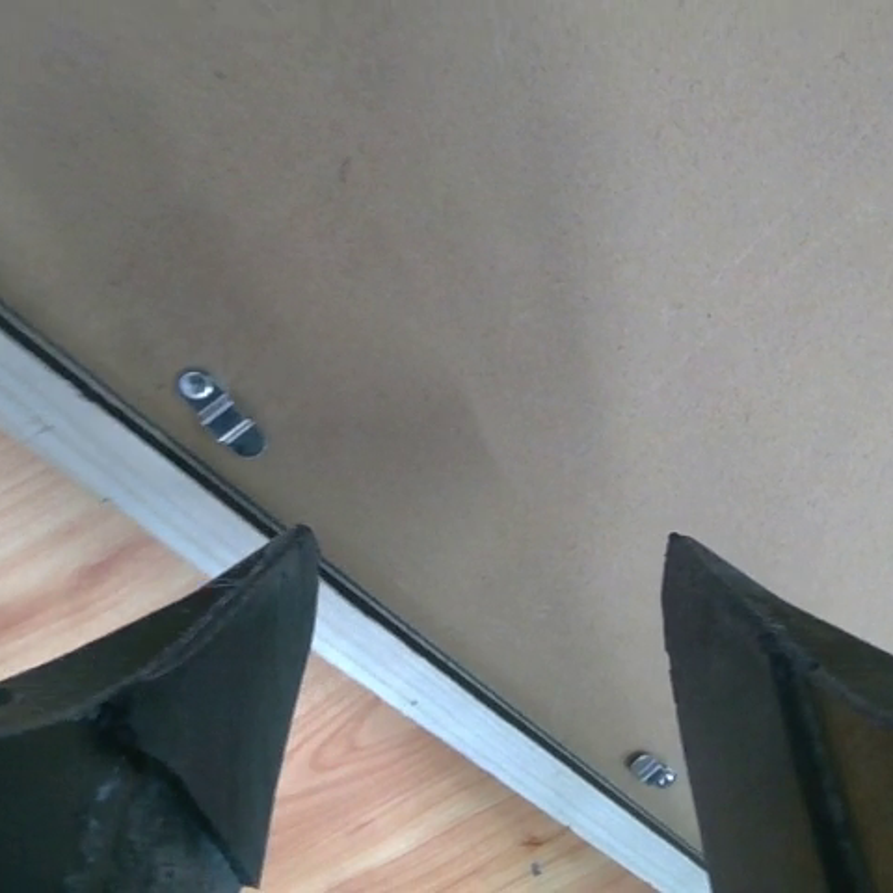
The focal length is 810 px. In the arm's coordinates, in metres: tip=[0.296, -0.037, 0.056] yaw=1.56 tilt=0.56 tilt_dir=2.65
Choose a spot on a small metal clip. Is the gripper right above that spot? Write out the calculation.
Small metal clip: at (220, 417)
Where the gripper would land: (436, 459)
Offset right in the image: about -0.046 m
Offset up in the image: about 0.016 m
Image right, in the arm's axes = (cos(yaw), sin(yaw)) = (cos(1.56), sin(1.56)) = (0.011, 1.000)
Image up, in the arm's axes = (-sin(yaw), cos(yaw)) = (-1.000, 0.011)
Move = offset right * image right + offset up * image up = -0.046 * (0.011, 1.000) + 0.016 * (-1.000, 0.011) = (-0.017, -0.046) m
Target = tip + move = (0.296, -0.037) + (-0.017, -0.046) = (0.279, -0.083) m
Length of the move = sqrt((-0.017)^2 + (-0.046)^2) = 0.049 m
Lined up (within 0.02 m)? 0.049 >= 0.02, so no
